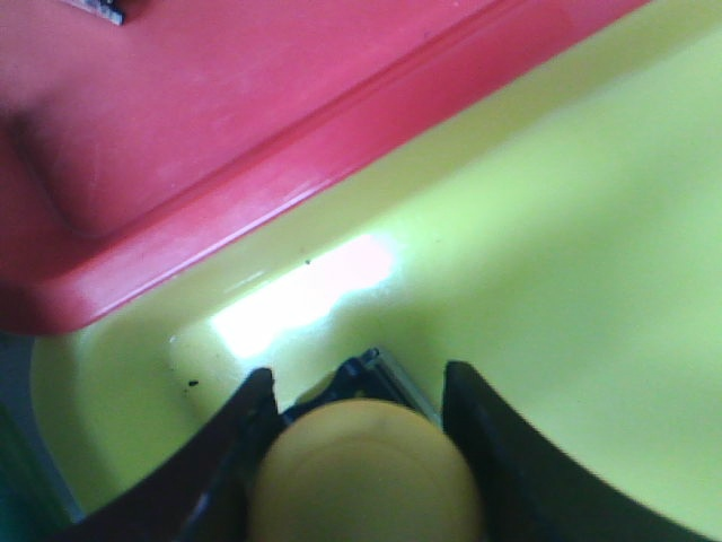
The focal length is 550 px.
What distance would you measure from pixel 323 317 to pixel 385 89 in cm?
7.2

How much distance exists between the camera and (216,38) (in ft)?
0.57

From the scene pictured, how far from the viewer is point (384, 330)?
0.17 meters

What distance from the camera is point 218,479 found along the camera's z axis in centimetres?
7.5

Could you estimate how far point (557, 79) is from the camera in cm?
15.9

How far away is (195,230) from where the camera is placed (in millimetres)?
146

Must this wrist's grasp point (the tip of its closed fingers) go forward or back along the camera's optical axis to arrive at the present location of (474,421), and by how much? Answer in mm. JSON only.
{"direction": "back", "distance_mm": 26}

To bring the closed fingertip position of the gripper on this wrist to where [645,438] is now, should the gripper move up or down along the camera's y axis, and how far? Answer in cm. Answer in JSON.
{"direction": "down", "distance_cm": 2.1}

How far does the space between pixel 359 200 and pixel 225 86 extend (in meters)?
0.06

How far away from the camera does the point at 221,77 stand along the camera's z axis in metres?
0.17

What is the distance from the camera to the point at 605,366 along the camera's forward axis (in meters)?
0.16

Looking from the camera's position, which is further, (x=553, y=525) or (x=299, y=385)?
(x=299, y=385)

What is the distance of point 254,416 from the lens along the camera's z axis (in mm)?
93

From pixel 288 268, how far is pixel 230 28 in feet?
0.25

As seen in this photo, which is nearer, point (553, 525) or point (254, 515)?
point (553, 525)

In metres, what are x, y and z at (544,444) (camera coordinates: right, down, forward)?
(0.027, 0.028, 0.083)

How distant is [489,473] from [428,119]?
85 millimetres

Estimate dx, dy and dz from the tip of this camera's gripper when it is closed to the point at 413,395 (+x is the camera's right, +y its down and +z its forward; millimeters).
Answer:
(14, 9, 47)

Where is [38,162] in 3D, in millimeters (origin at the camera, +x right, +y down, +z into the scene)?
(-105, -31, 180)

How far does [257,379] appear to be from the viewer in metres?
0.11

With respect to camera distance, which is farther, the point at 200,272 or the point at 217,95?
the point at 217,95

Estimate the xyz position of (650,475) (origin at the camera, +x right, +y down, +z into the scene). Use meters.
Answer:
(0.084, 0.064, 0.164)

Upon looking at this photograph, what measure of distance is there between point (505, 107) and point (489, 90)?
0.03m

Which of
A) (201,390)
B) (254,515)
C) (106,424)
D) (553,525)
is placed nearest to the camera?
(553,525)

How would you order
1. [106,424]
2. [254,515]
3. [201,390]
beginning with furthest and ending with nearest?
[201,390] → [106,424] → [254,515]

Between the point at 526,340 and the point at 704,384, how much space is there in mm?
51

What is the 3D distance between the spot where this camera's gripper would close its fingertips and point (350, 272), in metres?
0.06
